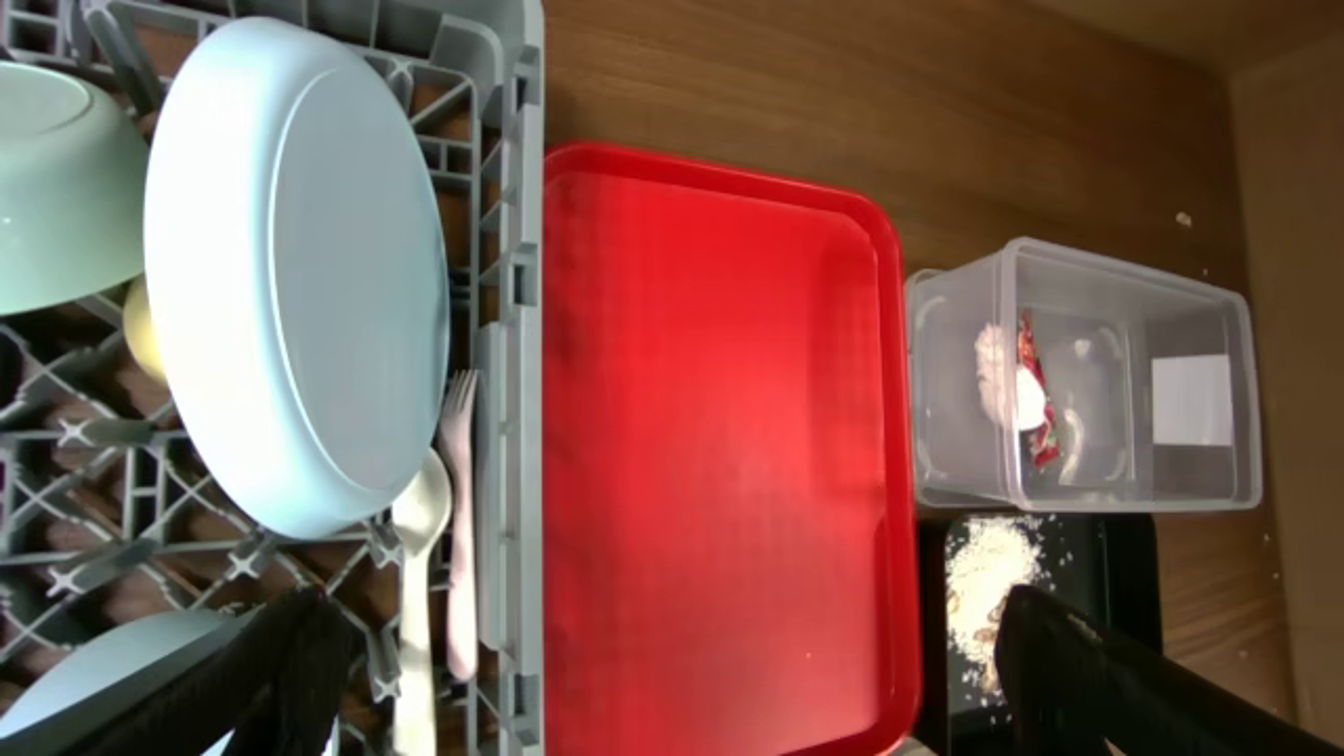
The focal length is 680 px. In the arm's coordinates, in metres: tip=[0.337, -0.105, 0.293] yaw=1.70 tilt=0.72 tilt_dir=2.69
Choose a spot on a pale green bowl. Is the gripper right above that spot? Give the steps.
Pale green bowl: pixel (72, 145)
Where the gripper would land: (433, 509)
Gap right in the picture ≈ -0.130 m
Gap up in the picture ≈ 0.125 m
Picture right, in the arm's axes = (cos(yaw), sin(yaw)) = (cos(1.70), sin(1.70)) = (-0.129, 0.992)
Picture up, in the arm's axes = (-sin(yaw), cos(yaw)) = (-0.992, -0.129)
Move = gap right × picture right + gap up × picture up = -0.130 × (-0.129, 0.992) + 0.125 × (-0.992, -0.129) = (-0.107, -0.145) m
New position = tip + move = (0.337, -0.105) + (-0.107, -0.145) = (0.230, -0.250) m
Distance to move = √((-0.107)² + (-0.145)²) = 0.180 m
Lined up (within 0.02 m)? 0.180 ≥ 0.02, so no
